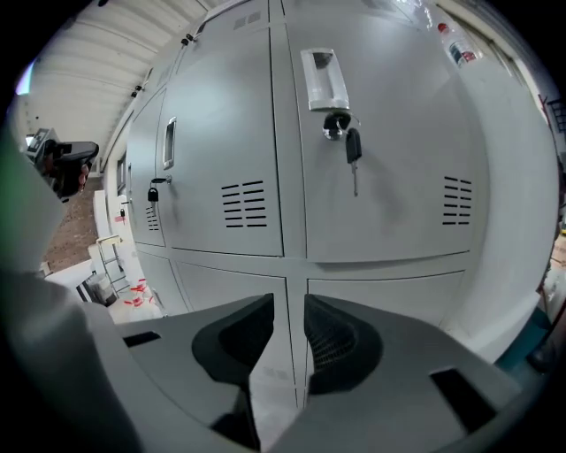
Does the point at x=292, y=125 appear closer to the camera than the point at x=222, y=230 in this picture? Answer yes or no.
yes
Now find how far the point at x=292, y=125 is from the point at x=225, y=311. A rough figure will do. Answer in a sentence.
A straight line from the point at x=225, y=311 to the point at x=292, y=125 would be 19 centimeters long.
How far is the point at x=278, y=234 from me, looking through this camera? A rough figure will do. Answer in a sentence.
The range from the camera to the point at x=278, y=234 is 17 centimeters.
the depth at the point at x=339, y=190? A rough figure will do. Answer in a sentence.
The point at x=339, y=190 appears at a camera distance of 13 centimeters.
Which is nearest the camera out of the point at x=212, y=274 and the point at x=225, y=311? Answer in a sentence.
Depth-wise, of the point at x=212, y=274 and the point at x=225, y=311, the nearer is the point at x=225, y=311.
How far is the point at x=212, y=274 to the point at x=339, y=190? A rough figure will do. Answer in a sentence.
In the real scene, the point at x=212, y=274 and the point at x=339, y=190 are separated by 24 centimeters, point to point.
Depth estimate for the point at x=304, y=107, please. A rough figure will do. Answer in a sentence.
Seen from the camera, the point at x=304, y=107 lies at a depth of 12 centimeters.
